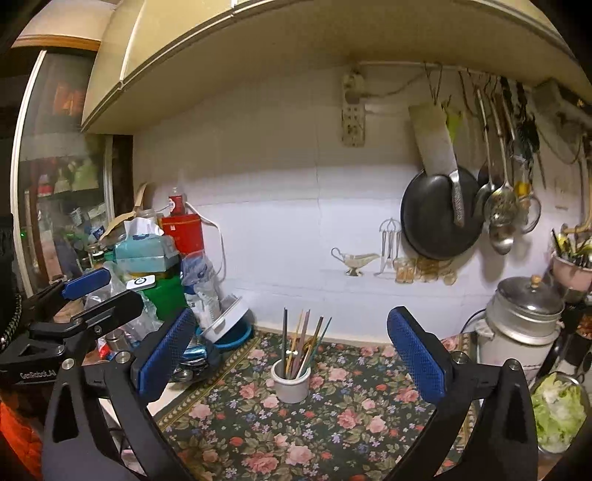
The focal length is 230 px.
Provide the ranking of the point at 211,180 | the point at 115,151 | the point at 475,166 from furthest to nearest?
the point at 115,151 > the point at 211,180 > the point at 475,166

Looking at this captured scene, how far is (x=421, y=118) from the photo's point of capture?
39.8 cm

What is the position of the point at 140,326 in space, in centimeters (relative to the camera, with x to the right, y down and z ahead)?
(-35.0, 19.3, 42.9)

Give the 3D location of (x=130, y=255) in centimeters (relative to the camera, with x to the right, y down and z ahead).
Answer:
(-50.6, 3.3, 60.0)

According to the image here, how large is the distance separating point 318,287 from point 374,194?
313mm

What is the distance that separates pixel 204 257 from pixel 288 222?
30.5cm

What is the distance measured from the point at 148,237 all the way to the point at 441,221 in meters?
0.81

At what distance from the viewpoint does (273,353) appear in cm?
66.6

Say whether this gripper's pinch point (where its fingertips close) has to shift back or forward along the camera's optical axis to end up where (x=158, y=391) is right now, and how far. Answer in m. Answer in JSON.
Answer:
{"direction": "back", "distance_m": 0.062}

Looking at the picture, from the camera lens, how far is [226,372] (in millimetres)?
575

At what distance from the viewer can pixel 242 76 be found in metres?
0.53

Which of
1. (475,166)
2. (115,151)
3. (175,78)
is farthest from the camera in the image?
(115,151)

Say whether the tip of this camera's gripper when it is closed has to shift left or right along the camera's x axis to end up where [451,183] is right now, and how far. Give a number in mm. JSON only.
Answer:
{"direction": "right", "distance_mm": 351}

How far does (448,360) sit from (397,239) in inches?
21.34

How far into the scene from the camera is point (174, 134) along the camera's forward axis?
741 mm

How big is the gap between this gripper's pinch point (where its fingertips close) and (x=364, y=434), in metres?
0.46

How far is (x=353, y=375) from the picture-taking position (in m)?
0.54

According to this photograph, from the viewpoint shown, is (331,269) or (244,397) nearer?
(244,397)

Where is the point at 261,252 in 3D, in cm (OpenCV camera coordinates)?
(-8.5, 2.4, 71.0)

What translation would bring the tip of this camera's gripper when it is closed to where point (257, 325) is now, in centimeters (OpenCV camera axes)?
(-11.4, 25.4, 65.0)

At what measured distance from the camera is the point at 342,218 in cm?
59.6

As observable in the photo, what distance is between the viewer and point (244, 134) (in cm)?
64.0

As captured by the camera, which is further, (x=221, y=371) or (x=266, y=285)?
(x=266, y=285)

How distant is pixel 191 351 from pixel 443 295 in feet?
2.42

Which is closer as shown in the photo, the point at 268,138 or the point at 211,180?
the point at 268,138

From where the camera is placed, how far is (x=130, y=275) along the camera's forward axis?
592 millimetres

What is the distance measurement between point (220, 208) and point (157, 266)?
0.28 metres
